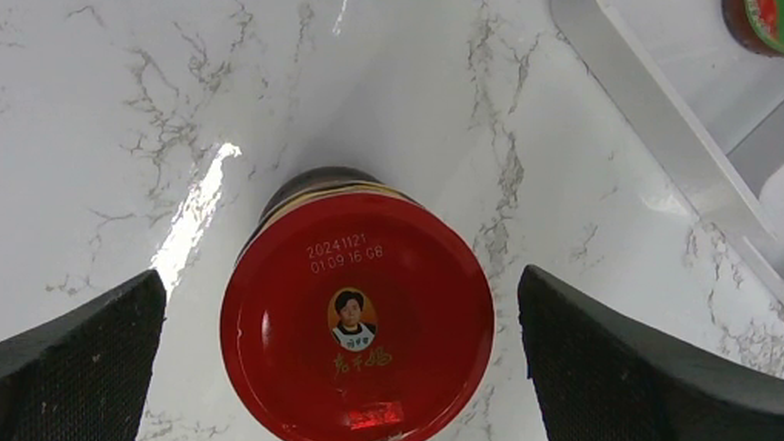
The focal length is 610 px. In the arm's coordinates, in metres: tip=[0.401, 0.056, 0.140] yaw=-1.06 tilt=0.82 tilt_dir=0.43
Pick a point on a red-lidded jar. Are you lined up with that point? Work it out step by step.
Red-lidded jar: pixel (356, 326)
Where the gripper would land, going straight down: (337, 282)
Gap right in the image ~ 0.004 m
Gap up in the image ~ -0.008 m
Image right, in the arm's axes = (cos(yaw), sin(yaw)) = (cos(-1.06), sin(-1.06)) = (0.489, -0.872)
Image up, in the arm's axes = (-sin(yaw), cos(yaw)) = (0.872, 0.489)
Move = gap right * image right + gap up * image up = 0.004 * (0.489, -0.872) + (-0.008) * (0.872, 0.489) = (-0.005, -0.007) m
Goal = tip + move = (0.401, 0.056) + (-0.005, -0.007) = (0.396, 0.049) m
Distance to move = sqrt((-0.005)**2 + (-0.007)**2) = 0.009 m
Lined up (within 0.02 m)? 0.009 < 0.02, so yes
